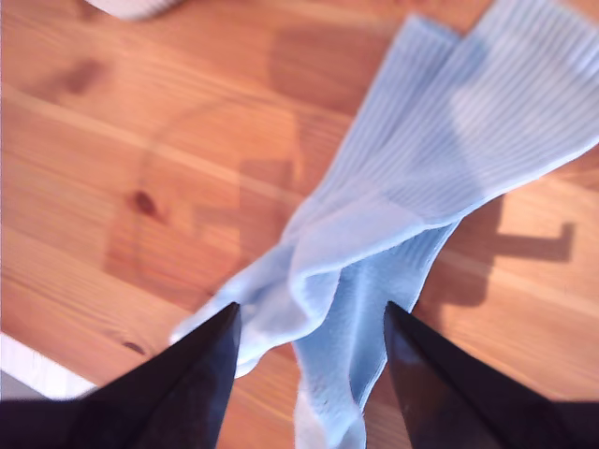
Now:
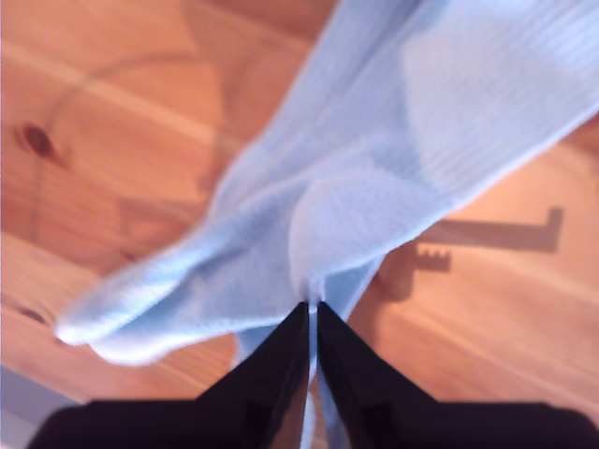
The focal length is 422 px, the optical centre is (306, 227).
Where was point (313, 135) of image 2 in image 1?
[357, 187]
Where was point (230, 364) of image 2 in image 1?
[296, 388]
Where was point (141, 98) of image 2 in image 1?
[223, 167]
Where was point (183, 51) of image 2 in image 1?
[255, 130]
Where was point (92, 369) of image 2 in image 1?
hidden
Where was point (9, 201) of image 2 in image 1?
[121, 252]
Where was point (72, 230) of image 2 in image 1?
[168, 274]
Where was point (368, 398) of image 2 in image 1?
on the gripper
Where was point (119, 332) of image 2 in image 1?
hidden
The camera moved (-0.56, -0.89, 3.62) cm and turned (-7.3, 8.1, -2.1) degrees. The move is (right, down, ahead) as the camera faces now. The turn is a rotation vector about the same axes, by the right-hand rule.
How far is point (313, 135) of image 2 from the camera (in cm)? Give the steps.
Match in image 1: (357, 187)
Lens distortion: small
Corrected for the turn = (357, 187) rotated by (7.3, -8.1, 2.1) degrees = (300, 133)
Disparity in x = 300 - 313 = -13 px
Pixels from centre = 300 - 306 = -6 px
Depth = (focal length × move right - pixels from centre × move ahead) / disparity = (422 × (-0.56) - (-6) × 3.62) / (-13) = (-236.32 - (-21.72)) / (-13) = -214.6 / (-13) = 16.5 cm
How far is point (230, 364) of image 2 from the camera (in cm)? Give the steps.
Match in image 1: (296, 388)
Lens distortion: small
Corrected for the turn = (296, 388) rotated by (7.3, -8.1, 2.1) degrees = (232, 329)
Disparity in y = 329 - 364 = -35 px
Pixels from centre = 329 - 227 = 102 px
Depth = (focal length × move down - pixels from centre × move ahead) / disparity = (422 × (-0.89) - 102 × 3.62) / (-35) = (-375.58 - 369.24) / (-35) = -744.82 / (-35) = 21.3 cm
